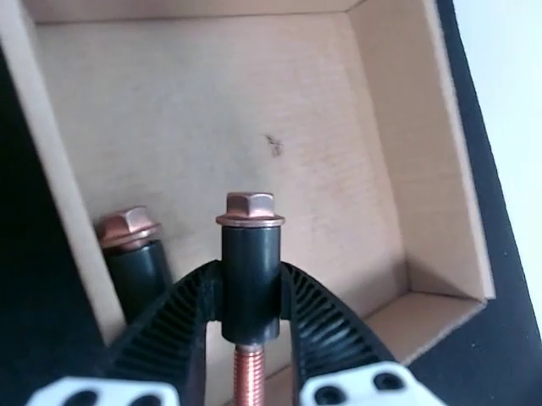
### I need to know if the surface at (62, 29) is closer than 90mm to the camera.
no

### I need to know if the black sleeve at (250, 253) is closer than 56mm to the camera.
no

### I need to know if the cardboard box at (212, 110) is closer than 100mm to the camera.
no

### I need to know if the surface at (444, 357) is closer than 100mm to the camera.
no

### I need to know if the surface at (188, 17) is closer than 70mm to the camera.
no

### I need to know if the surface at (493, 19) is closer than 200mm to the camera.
no

